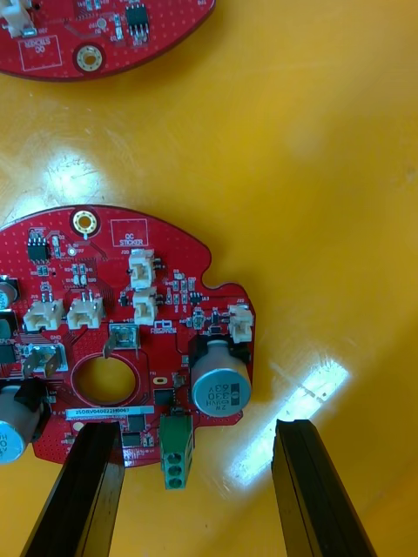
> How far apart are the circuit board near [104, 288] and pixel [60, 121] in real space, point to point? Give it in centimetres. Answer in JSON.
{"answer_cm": 5.0}
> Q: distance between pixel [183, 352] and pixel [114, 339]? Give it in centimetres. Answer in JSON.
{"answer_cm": 2.1}
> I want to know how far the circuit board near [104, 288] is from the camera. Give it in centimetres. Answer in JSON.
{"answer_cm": 9.5}
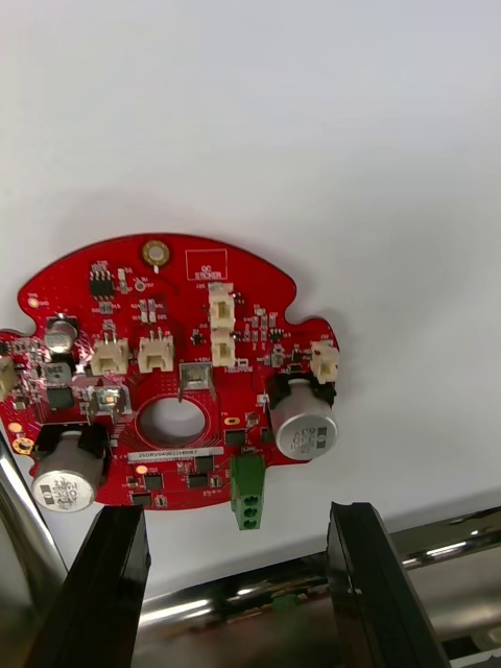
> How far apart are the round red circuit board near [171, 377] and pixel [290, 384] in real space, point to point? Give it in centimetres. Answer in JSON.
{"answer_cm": 3.1}
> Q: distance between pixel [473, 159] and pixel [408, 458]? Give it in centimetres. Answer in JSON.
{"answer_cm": 9.4}
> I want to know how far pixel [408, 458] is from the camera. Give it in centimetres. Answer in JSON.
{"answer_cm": 13.7}
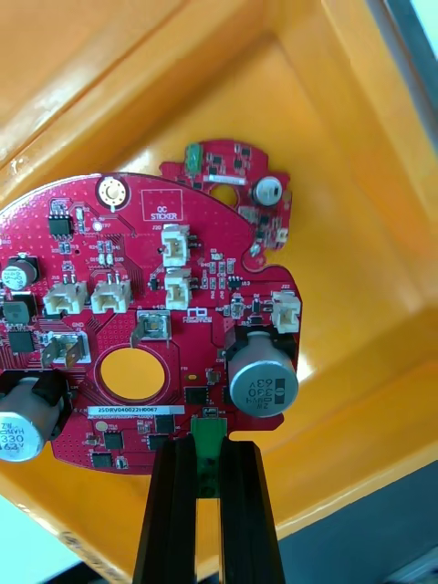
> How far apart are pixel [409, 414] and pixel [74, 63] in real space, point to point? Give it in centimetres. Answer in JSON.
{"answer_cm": 32.9}
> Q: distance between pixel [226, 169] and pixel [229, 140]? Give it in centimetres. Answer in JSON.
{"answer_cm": 1.8}
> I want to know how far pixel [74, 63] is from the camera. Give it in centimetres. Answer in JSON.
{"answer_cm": 21.5}
